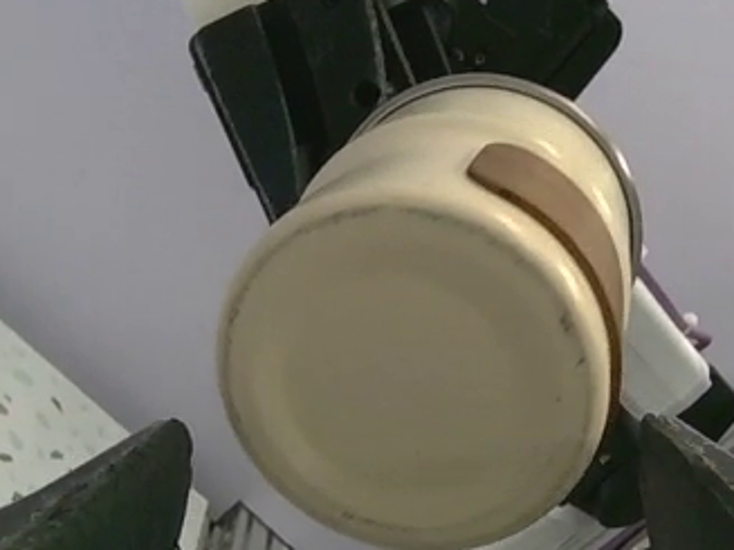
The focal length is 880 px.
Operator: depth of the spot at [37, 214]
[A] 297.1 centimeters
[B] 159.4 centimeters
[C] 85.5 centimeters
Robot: [C] 85.5 centimeters
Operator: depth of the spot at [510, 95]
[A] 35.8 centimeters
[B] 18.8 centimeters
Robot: [B] 18.8 centimeters
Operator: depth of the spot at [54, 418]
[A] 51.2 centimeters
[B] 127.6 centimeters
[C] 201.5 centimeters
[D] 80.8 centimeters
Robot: [D] 80.8 centimeters
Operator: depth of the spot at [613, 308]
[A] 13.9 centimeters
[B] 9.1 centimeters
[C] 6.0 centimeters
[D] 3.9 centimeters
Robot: [A] 13.9 centimeters
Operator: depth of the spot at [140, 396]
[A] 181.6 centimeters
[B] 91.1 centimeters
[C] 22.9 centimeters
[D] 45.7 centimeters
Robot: [B] 91.1 centimeters
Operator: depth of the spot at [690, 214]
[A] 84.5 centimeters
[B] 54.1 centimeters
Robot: [A] 84.5 centimeters
